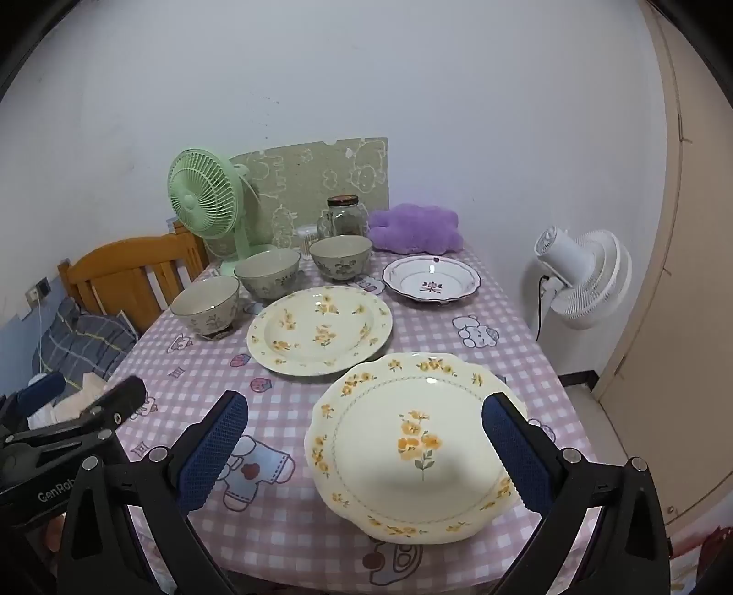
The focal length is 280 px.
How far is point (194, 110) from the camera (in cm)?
51.2
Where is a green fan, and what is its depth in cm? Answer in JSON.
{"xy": [207, 189], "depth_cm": 44.9}
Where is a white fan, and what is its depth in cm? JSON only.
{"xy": [589, 282], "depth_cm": 52.7}
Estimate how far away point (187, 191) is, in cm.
45.3
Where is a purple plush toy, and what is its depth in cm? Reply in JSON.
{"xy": [406, 228], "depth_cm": 62.3}
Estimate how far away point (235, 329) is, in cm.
44.5
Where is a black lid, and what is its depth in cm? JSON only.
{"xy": [344, 199], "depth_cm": 59.2}
